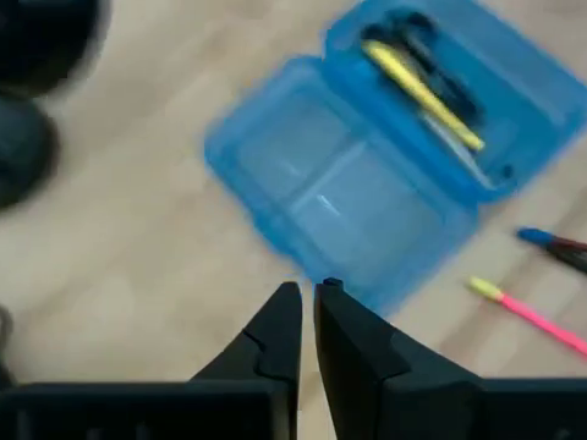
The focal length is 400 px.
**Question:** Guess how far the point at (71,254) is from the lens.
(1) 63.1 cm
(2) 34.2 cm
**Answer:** 2

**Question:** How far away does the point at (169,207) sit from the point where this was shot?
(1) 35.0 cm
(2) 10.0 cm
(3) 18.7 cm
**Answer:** 1

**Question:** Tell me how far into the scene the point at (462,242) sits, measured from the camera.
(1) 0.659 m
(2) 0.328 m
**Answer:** 2

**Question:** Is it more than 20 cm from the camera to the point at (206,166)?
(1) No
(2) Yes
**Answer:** 2

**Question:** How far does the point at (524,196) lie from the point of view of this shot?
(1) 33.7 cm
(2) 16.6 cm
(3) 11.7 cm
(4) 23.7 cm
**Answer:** 1

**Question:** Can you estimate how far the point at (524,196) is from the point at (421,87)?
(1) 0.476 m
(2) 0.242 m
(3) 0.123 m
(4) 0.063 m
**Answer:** 3

